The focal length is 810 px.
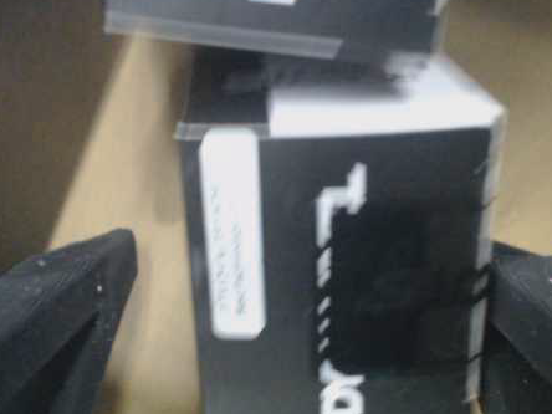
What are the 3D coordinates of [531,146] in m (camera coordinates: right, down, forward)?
(0.055, -0.013, 0.176)

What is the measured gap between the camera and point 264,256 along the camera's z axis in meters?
0.112

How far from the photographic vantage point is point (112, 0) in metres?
0.104

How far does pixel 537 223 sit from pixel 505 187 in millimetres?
12

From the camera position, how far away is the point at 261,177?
10.7cm

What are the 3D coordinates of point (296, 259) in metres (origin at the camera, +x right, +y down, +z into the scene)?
(0.003, 0.007, 0.112)

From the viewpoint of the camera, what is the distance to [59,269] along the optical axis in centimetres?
12.4

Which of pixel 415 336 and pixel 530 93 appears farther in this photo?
pixel 530 93

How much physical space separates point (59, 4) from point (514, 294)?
0.102m

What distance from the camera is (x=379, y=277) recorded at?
0.373 feet

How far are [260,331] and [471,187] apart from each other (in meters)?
0.036

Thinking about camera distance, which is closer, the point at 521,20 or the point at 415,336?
the point at 415,336

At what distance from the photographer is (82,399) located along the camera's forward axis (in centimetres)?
12.8

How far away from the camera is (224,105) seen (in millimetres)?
117

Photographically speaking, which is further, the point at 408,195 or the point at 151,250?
the point at 151,250

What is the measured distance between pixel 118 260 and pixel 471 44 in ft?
0.274

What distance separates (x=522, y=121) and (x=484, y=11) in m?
0.025

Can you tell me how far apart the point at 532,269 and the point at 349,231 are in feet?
0.103

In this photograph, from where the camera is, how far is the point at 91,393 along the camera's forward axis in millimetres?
132

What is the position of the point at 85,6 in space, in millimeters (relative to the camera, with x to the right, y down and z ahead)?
(-38, -39, 160)

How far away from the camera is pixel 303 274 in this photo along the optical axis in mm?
113
